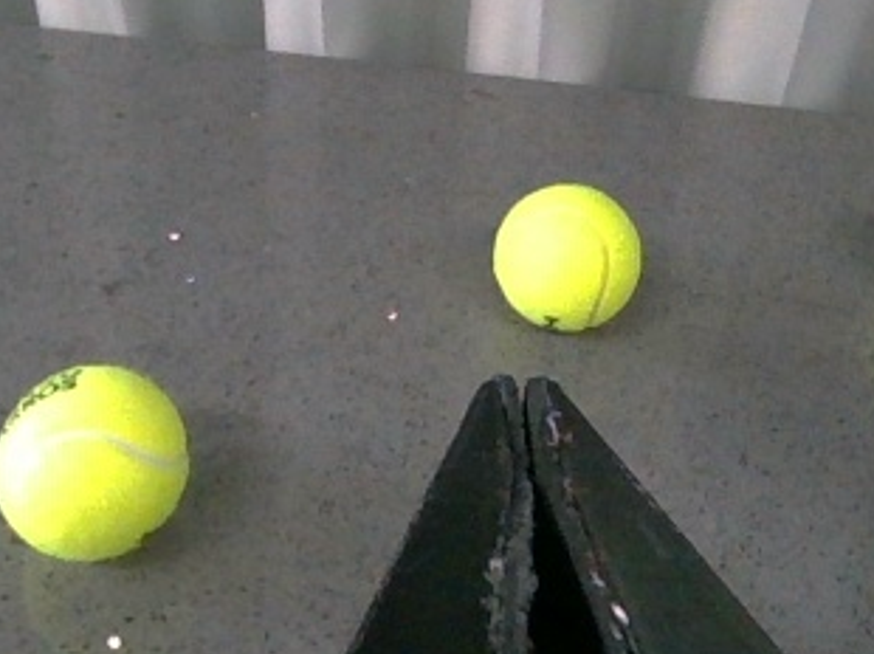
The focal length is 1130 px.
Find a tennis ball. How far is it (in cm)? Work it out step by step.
Pixel: (91, 455)
Edges: (90, 367), (90, 559)
Span in pixels = 559 − 367 = 192 px
Physical span ≈ 6.5 cm
Distance = focal length × physical span / span in pixels = 1130 × 6.5 / 192 = 38.3 cm
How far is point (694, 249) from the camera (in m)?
0.586
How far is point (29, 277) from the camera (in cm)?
53.7
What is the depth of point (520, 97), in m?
0.715
